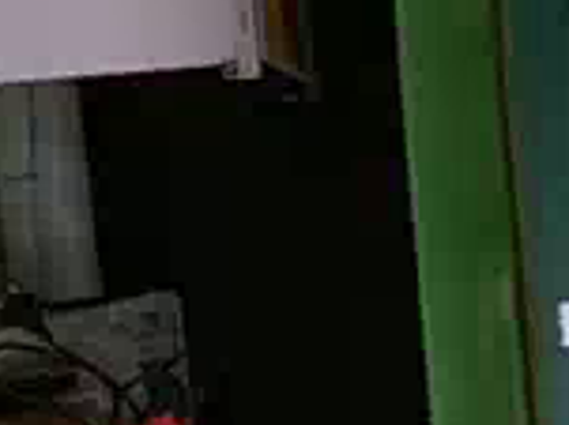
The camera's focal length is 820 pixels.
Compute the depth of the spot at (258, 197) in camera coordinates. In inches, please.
approximately 52.2 in
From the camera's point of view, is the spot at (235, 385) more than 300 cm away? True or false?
false
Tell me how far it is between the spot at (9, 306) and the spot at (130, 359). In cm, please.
approximately 17.3 cm
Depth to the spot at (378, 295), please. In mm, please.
approximately 1281 mm
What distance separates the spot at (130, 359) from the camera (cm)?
approximately 101.1 cm
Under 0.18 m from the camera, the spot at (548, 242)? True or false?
false
